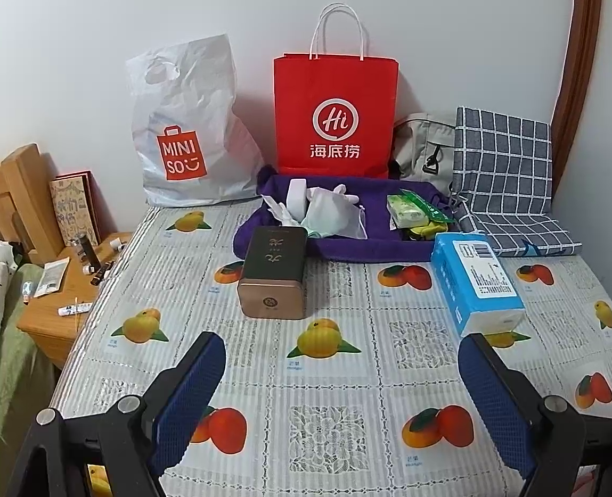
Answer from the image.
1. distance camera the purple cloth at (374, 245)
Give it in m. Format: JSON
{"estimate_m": 0.485}
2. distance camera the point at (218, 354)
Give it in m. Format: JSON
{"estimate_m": 0.109}
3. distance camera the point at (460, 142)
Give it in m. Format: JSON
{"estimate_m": 0.540}
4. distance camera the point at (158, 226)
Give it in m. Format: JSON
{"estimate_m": 0.583}
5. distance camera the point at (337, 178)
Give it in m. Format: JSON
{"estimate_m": 0.642}
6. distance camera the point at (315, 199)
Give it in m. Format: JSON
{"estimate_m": 0.549}
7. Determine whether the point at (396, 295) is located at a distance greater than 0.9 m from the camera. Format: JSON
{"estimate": false}
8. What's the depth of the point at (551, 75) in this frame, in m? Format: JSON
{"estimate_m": 0.567}
